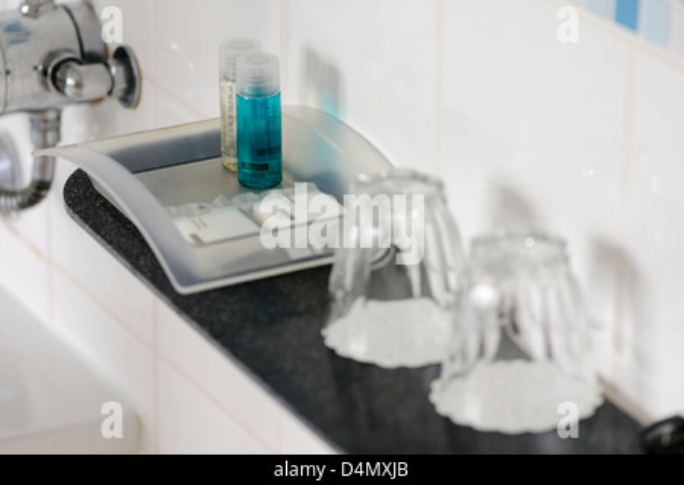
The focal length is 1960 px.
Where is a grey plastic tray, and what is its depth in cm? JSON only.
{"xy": [207, 187], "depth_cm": 122.4}
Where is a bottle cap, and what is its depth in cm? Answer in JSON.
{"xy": [257, 75], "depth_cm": 119.3}
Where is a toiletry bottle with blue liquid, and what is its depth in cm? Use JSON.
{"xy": [259, 120], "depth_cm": 120.1}
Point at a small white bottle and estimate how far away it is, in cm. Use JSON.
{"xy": [230, 96], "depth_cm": 123.3}
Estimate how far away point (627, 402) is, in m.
1.064
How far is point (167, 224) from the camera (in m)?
1.143
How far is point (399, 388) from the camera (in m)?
1.049
